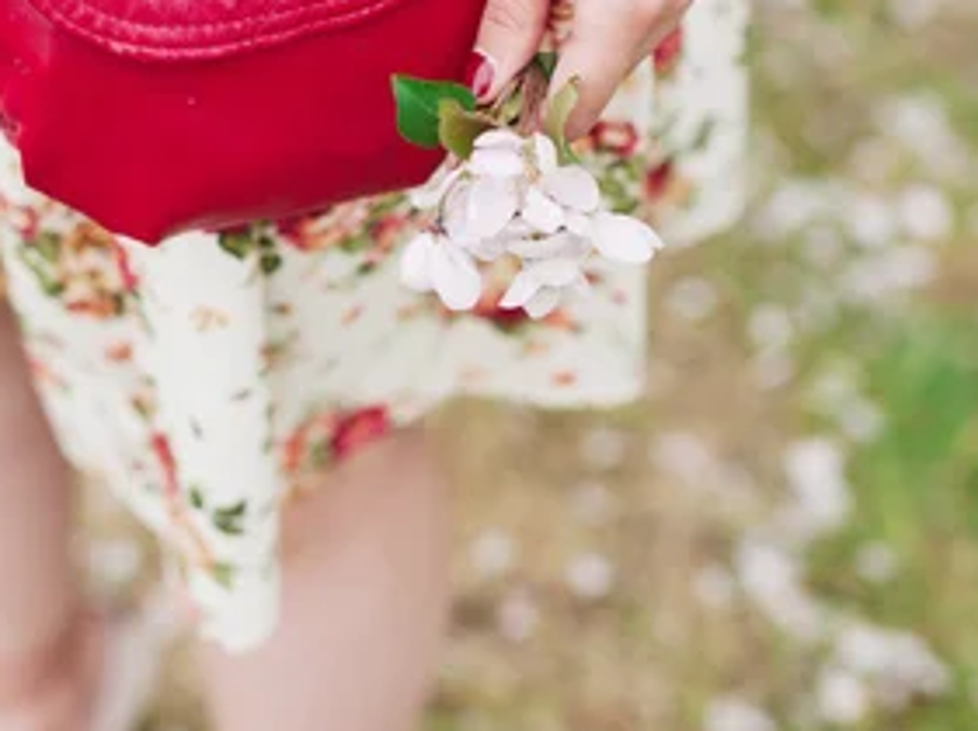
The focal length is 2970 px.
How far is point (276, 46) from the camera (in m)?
0.821
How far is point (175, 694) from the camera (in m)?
1.487
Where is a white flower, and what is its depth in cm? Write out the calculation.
Pixel: (520, 228)
Edges: (415, 238), (642, 221)
Size in the image = sqrt((642 - 415)**2 + (238 - 221)**2) = 228 px
Physical size ~ 6.1 cm
Distance from the camera = focal length * physical size / size in the image = 2970 * 6.1 / 228 = 79.5 cm
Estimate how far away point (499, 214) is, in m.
0.794
